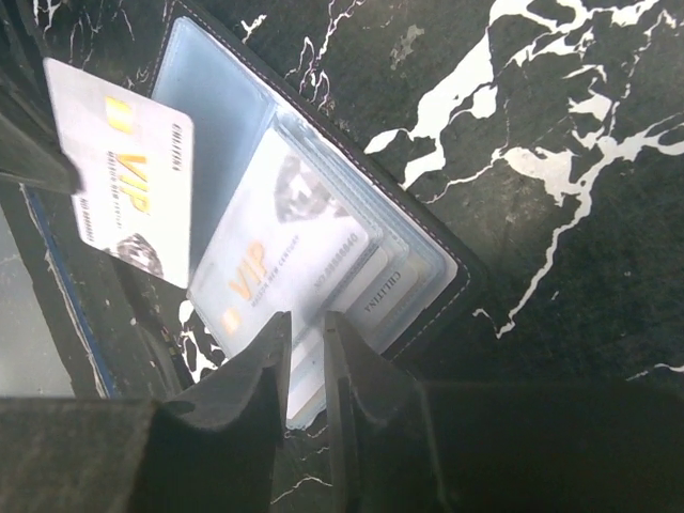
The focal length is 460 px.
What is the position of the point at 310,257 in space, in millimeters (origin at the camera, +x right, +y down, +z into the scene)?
(-11, 0, 152)

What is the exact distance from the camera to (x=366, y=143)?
14.8cm

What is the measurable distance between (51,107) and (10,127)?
16mm

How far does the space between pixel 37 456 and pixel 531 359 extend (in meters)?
0.122

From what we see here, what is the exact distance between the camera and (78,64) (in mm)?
242

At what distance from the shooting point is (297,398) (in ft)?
0.562

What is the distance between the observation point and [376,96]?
0.467 feet

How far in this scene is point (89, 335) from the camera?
0.298 m

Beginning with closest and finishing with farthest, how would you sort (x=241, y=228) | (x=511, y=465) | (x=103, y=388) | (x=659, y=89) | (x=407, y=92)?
(x=511, y=465) < (x=659, y=89) < (x=407, y=92) < (x=241, y=228) < (x=103, y=388)

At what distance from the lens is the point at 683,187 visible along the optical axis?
0.341 feet

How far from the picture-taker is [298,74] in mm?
158

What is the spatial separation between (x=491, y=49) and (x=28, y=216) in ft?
1.086

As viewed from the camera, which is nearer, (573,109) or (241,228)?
(573,109)

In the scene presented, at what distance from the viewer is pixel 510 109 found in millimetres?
121

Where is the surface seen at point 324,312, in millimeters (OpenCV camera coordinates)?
(-6, 19, 154)

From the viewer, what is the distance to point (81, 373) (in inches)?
12.25

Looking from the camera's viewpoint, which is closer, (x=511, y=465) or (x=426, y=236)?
(x=511, y=465)

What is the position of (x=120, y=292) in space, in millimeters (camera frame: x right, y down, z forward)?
(-133, 21, 269)

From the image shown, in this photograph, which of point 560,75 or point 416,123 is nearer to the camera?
point 560,75

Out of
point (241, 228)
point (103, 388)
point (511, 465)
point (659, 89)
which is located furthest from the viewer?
point (103, 388)

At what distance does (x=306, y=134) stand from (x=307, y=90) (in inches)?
0.68

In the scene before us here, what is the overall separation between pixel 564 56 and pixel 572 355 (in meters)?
0.074

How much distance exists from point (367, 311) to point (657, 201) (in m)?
0.079
